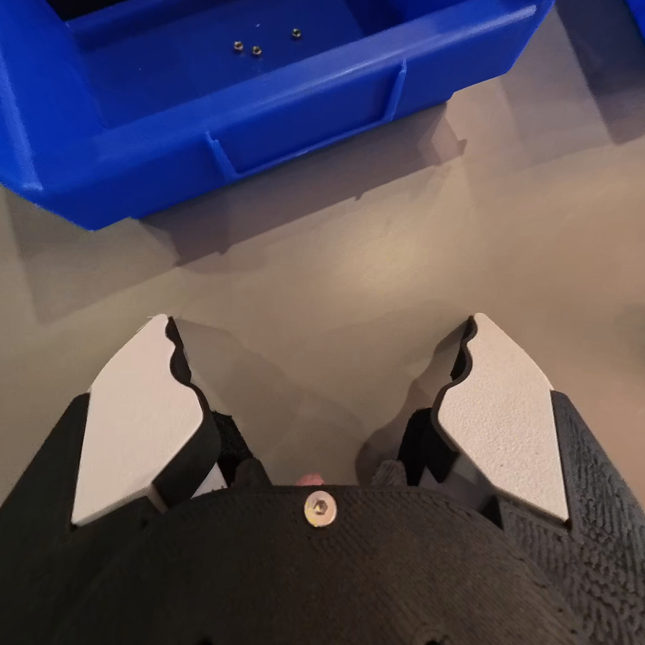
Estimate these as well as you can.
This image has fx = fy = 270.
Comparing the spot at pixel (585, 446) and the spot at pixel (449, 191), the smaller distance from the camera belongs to the spot at pixel (585, 446).
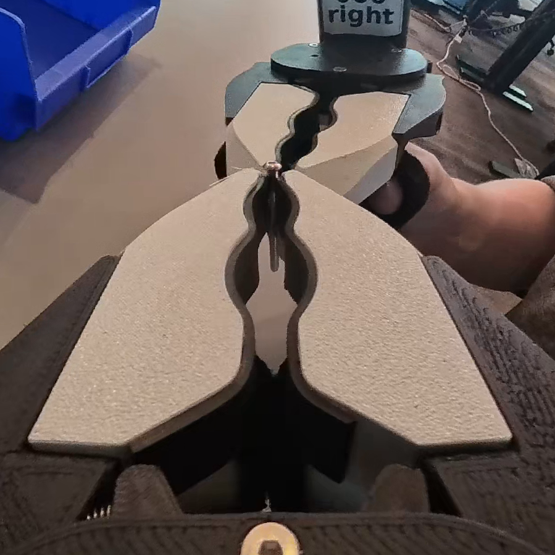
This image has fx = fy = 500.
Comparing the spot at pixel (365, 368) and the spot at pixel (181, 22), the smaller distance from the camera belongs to the spot at pixel (365, 368).
